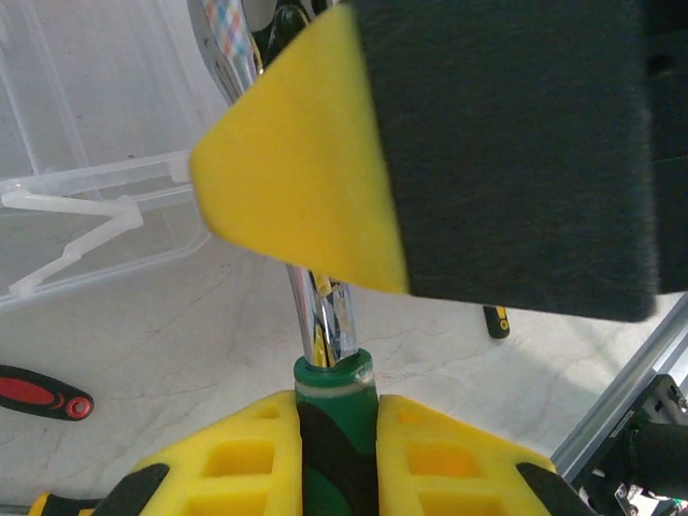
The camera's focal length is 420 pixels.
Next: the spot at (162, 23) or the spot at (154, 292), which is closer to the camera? spot at (154, 292)
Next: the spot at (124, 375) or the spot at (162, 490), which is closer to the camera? spot at (162, 490)
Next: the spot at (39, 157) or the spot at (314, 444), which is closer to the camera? spot at (314, 444)
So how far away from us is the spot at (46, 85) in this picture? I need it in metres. 0.279
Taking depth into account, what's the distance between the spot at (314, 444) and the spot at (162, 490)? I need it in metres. 0.027
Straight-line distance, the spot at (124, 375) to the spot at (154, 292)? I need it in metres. 0.053
